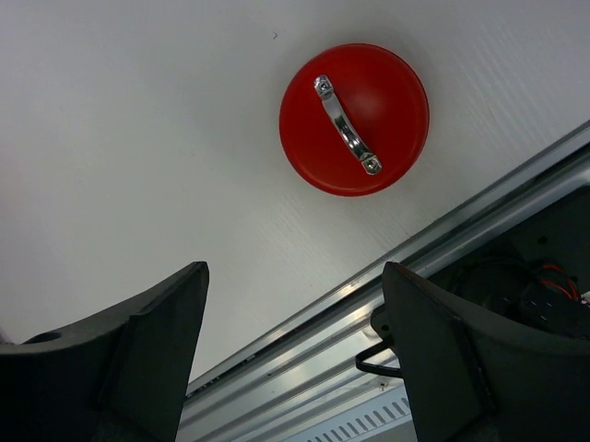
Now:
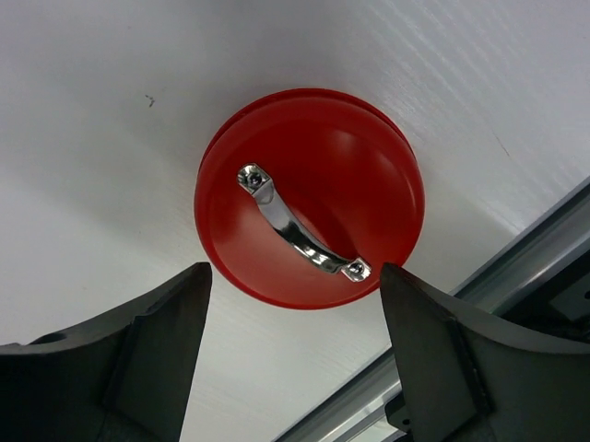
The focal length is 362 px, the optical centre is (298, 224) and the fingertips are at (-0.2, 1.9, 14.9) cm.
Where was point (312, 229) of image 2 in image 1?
[352, 129]
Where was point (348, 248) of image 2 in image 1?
[370, 148]
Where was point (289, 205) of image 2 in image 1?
[341, 106]
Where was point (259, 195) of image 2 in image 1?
[324, 94]
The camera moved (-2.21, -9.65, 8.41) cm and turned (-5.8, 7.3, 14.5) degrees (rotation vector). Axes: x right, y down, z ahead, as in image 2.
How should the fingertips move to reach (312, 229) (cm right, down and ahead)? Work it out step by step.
Match in image 1: (352, 129)
Lens distortion: small
With the camera's turn undone = (352, 129) rotated by (5.8, -7.3, -14.5) degrees = (276, 85)
Parallax in y = 85 - 229 = -144 px
Pixels from centre = 85 - 224 = -139 px
Depth = (focal length * move down - pixels from centre * move ahead) / parallax = (362 * (-9.65) - (-139) * 8.41) / (-144) = (-3493.3 - (-1168.99)) / (-144) = -2324.31 / (-144) = 16.1 cm
Right of the camera = (x - centre x) * depth / focal length = (312 - 298) * 16.1 / 362 = 0.6 cm
Down from the camera = (y - centre y) * depth / focal length = (229 - 224) * 16.1 / 362 = 0.2 cm
Offset = (right, down, depth) - fingertips = (0.6, 0.2, 16.1) - (-0.2, 1.9, 14.9) = (0.8, -1.7, 1.2) cm
Is that point where the fingertips would close? no
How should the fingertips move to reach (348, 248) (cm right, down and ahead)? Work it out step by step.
Match in image 1: (370, 148)
Lens distortion: small
With the camera's turn undone = (370, 148) rotated by (5.8, -7.3, -14.5) degrees = (299, 100)
Parallax in y = 100 - 248 = -148 px
Pixels from centre = 100 - 224 = -124 px
Depth = (focal length * move down - pixels from centre * move ahead) / parallax = (362 * (-9.65) - (-124) * 8.41) / (-148) = (-3493.3 - (-1042.84)) / (-148) = -2450.46 / (-148) = 16.6 cm
Right of the camera = (x - centre x) * depth / focal length = (348 - 298) * 16.6 / 362 = 2.3 cm
Down from the camera = (y - centre y) * depth / focal length = (248 - 224) * 16.6 / 362 = 1.1 cm
Offset = (right, down, depth) - fingertips = (2.3, 1.1, 16.6) - (-0.2, 1.9, 14.9) = (2.5, -0.8, 1.7) cm
Is that point where the fingertips would close? no
